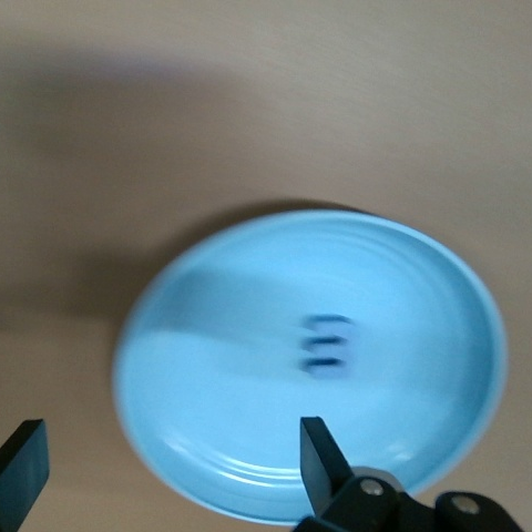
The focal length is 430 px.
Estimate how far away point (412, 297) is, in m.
0.22
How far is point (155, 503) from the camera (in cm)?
28.9
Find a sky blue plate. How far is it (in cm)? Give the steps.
Location: (212, 355)
Edges: (118, 411), (499, 315)
Span in the image = √((499 − 118)² + (411 − 315)²) = 393 px
Actual span ≈ 19.6 cm
Depth = focal length × actual span ÷ span in the image = 430 × 19.6 ÷ 393 = 21.4 cm
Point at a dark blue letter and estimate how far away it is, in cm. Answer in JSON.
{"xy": [326, 341], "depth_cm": 23.2}
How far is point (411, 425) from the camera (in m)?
0.25
